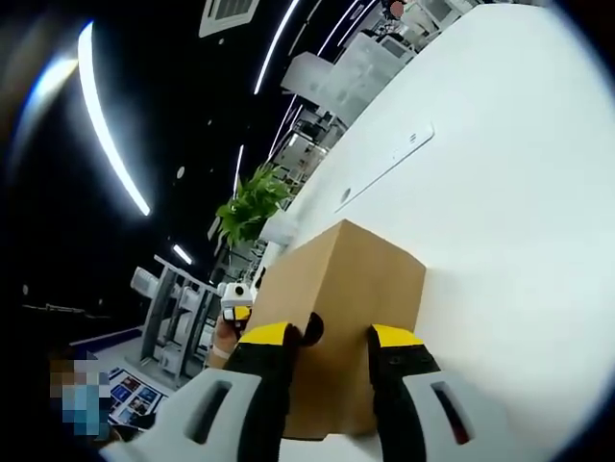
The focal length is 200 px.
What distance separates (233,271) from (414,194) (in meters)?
5.631

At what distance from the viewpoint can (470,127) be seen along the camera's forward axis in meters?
0.165

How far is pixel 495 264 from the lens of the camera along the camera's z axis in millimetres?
102

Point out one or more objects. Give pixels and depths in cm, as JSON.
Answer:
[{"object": "green plant", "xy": [252, 203], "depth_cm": 73.0}, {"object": "shoe box", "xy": [351, 289], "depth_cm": 12.1}]

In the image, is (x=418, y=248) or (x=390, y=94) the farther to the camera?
(x=390, y=94)

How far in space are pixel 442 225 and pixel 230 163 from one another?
4927 millimetres

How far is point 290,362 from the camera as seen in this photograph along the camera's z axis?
0.085 metres

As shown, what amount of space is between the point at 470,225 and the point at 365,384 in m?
0.146

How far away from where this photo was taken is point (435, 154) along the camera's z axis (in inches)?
8.45

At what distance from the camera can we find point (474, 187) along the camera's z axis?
0.144 metres

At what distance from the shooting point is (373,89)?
2.322 ft

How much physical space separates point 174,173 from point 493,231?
355.6cm

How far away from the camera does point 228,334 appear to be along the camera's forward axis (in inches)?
16.50

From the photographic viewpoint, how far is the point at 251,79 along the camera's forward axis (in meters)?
2.957

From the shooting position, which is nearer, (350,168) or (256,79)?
(350,168)

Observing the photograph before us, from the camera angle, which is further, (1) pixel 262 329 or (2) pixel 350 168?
(2) pixel 350 168

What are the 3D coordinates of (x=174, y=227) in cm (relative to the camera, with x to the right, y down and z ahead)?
(-276.3, -13.9, 304.2)

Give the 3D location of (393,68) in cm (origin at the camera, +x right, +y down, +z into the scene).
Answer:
(29.0, -67.7, 57.8)
